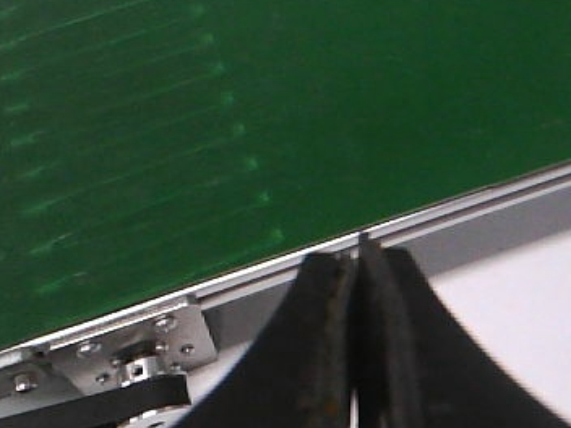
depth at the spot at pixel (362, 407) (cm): 11.7
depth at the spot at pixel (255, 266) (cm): 27.2
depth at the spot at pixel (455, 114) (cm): 28.9
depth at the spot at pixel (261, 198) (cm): 28.2
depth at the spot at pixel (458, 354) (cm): 8.8
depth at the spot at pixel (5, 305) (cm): 27.1
